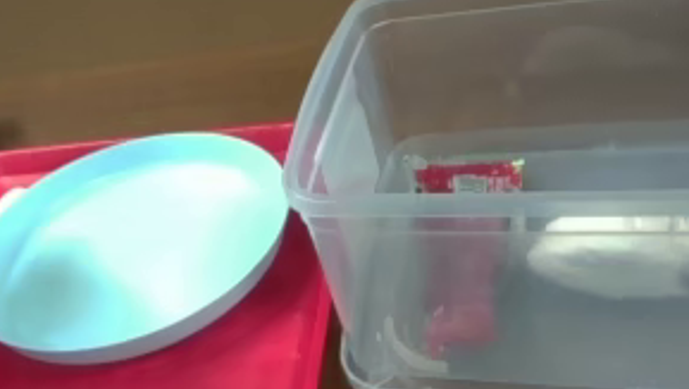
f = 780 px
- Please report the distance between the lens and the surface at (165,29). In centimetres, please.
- 62.8 centimeters, roughly.
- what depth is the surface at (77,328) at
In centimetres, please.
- The camera is 37.2 centimeters from the surface at (77,328).
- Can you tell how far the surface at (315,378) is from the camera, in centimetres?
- The camera is 31.8 centimeters from the surface at (315,378).
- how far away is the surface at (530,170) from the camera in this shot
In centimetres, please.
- About 41.7 centimeters.
